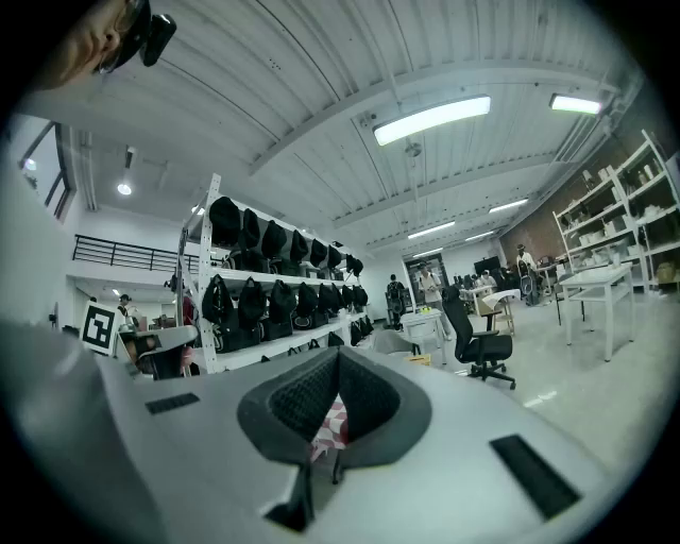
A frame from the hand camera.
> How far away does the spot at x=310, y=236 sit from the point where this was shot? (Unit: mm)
~1425 millimetres
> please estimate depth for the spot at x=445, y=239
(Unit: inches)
~181.2 inches
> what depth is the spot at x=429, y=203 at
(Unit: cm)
~308.6 centimetres
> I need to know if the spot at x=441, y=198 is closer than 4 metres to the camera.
yes
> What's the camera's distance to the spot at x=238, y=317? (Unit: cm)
~66.0 centimetres
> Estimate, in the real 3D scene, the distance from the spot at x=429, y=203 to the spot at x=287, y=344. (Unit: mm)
~3690 millimetres
